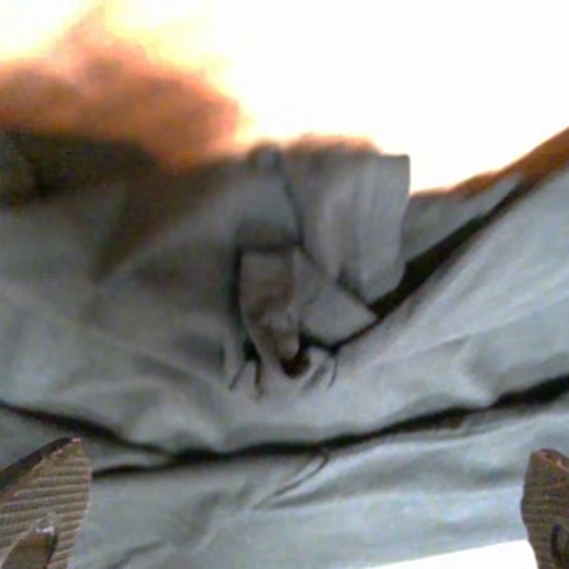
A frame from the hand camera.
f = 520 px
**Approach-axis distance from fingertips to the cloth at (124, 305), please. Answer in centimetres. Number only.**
11.9

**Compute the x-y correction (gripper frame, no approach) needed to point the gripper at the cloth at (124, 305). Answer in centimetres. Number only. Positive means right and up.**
[-7.8, -3.0]

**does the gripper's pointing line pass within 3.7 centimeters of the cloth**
No.

